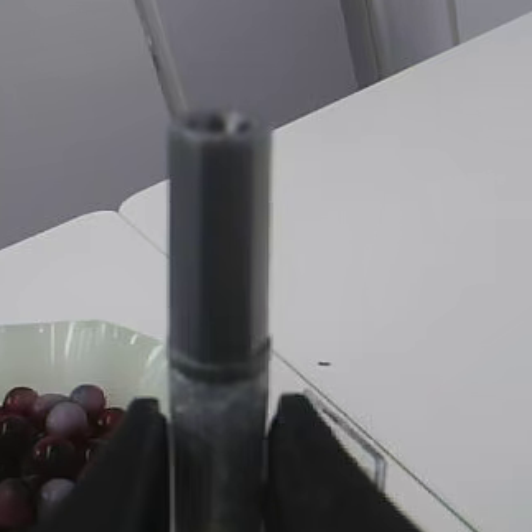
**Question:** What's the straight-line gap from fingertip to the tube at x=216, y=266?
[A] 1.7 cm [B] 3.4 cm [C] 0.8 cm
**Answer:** [B]

